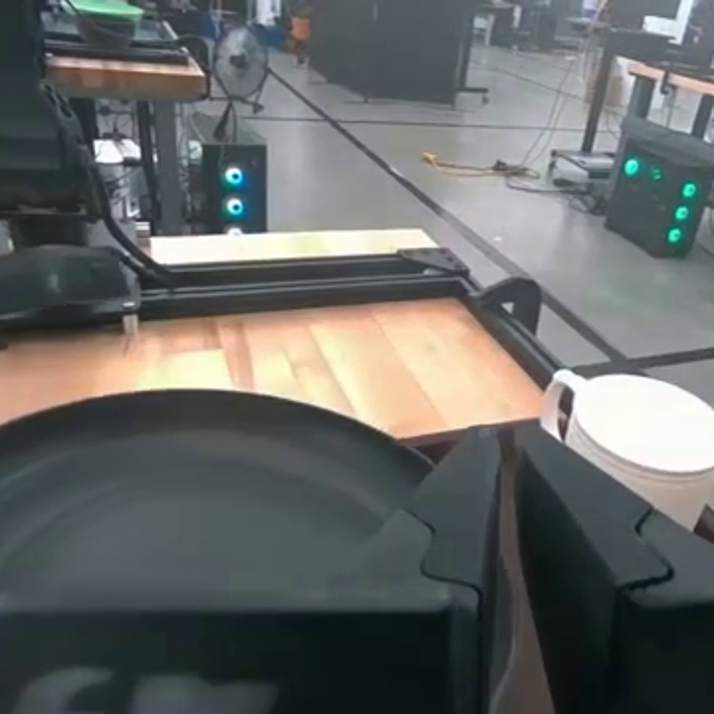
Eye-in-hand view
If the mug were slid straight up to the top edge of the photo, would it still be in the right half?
yes
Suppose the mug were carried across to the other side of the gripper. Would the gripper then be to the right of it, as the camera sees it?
yes
